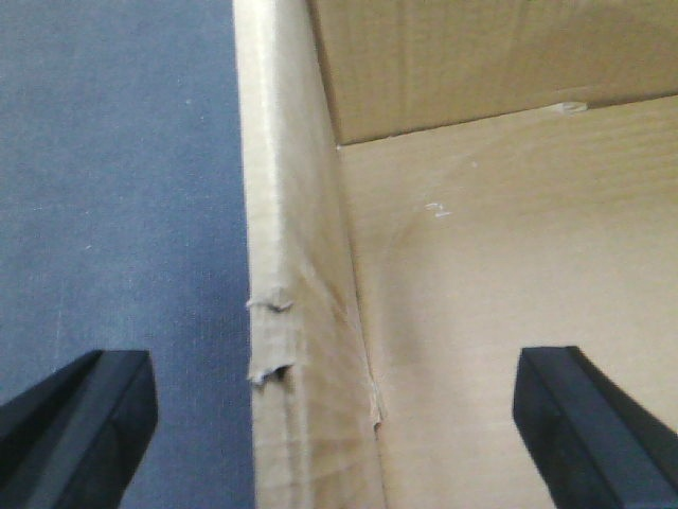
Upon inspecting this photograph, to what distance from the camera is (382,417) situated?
9.85 inches

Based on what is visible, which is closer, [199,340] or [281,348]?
[281,348]

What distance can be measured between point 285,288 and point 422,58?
0.689 feet

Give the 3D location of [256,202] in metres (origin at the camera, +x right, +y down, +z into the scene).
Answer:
(-0.014, -0.006, 0.104)

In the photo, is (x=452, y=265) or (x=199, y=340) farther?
(x=199, y=340)

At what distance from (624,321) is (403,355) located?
11.8cm

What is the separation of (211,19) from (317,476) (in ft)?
1.447

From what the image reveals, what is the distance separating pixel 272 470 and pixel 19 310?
35.6 cm

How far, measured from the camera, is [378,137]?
322mm

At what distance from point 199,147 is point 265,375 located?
1.122ft

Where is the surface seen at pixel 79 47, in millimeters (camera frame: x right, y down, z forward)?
(-219, -163, 468)

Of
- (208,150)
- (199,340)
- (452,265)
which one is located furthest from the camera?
(208,150)

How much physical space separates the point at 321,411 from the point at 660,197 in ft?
0.873

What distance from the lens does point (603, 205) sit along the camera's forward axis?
0.296 meters

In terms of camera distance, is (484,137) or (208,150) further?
(208,150)

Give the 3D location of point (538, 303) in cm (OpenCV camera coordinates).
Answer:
(11.5, 4.0, 28.6)

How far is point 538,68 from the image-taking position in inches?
11.43

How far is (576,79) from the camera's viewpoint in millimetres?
304

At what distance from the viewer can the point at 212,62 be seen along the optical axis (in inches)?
17.38

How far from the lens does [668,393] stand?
24.8 cm

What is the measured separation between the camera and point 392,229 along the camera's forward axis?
0.293 metres

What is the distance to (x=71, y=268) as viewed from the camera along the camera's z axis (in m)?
0.381

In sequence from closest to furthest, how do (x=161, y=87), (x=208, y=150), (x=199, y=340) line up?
(x=199, y=340)
(x=208, y=150)
(x=161, y=87)
